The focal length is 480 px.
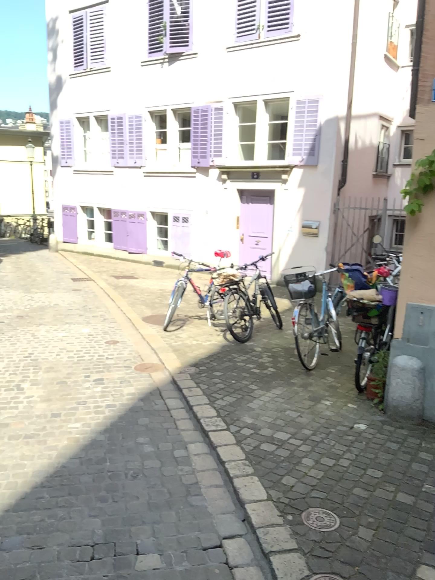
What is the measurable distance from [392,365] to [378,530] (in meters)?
1.66

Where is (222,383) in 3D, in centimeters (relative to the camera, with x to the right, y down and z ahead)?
(3, 85, 438)

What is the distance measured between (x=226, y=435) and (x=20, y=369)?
2372 millimetres

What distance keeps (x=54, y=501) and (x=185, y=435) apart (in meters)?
1.04

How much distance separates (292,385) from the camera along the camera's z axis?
442cm

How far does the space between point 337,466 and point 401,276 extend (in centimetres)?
162

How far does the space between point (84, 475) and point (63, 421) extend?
2.73 feet

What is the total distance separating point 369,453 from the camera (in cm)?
319

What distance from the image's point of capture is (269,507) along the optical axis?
8.28ft

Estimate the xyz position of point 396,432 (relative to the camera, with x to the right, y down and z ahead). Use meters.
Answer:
(1.31, 1.06, 3.55)

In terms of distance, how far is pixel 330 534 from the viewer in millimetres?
2316

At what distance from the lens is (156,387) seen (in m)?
4.25

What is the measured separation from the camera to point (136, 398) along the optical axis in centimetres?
400

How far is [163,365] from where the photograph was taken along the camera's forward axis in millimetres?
4848

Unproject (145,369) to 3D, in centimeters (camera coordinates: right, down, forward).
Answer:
(-71, 79, 472)

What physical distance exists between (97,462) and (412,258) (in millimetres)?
2680

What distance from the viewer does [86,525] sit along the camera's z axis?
7.79 feet

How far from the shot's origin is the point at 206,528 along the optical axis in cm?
239
